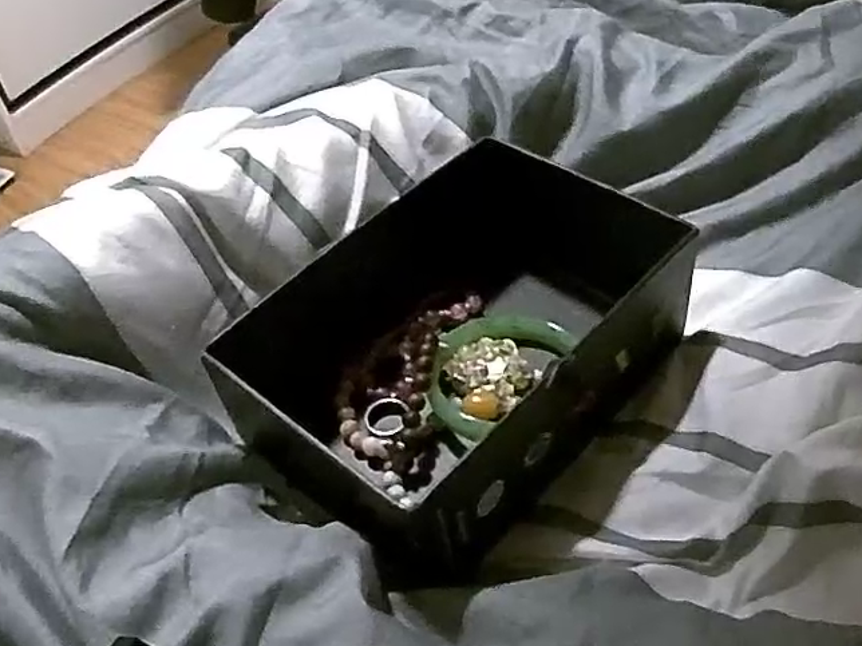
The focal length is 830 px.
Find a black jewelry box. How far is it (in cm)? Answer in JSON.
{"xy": [550, 244], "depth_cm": 39.3}
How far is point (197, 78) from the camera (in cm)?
184.1
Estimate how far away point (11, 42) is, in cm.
162.5
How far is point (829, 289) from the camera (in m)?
0.349
